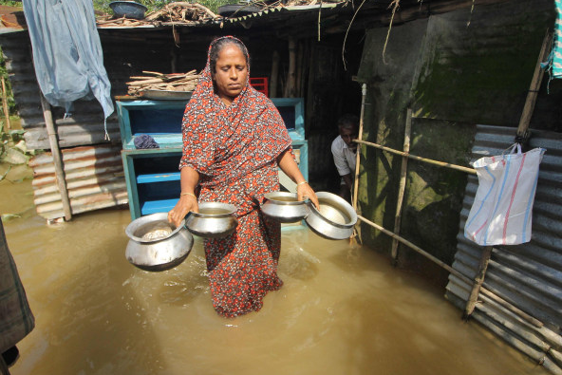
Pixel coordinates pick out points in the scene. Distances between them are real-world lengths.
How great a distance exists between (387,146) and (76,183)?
5.14m

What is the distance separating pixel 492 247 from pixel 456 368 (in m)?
1.05

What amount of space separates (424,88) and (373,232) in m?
1.99

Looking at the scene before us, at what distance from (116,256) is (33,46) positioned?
2.99 m

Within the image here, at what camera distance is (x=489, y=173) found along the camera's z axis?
2426 millimetres

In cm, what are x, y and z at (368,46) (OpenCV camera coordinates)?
(113, -180, 396)

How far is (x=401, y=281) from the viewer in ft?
12.2

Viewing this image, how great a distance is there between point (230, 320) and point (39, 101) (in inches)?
189

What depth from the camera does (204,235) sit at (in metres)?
2.22

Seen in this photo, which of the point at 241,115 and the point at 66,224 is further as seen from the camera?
the point at 66,224

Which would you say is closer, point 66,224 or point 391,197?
point 391,197

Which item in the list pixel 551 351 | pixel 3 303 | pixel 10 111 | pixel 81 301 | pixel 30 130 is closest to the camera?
pixel 3 303

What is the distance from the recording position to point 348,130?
460 cm

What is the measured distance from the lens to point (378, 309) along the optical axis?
3.33 meters

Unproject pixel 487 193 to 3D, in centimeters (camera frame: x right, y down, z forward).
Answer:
(167, 4, 247)

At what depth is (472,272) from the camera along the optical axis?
115 inches

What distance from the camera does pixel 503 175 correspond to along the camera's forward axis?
7.73 ft

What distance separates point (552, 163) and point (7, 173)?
9765 millimetres

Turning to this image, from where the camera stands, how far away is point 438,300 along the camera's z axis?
333 cm

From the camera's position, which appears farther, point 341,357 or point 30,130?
point 30,130

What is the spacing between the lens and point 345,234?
2.40 m

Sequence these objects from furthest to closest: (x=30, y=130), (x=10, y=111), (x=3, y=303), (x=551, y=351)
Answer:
1. (x=10, y=111)
2. (x=30, y=130)
3. (x=551, y=351)
4. (x=3, y=303)

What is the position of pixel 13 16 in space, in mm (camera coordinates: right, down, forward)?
(-3817, -2463, 4750)
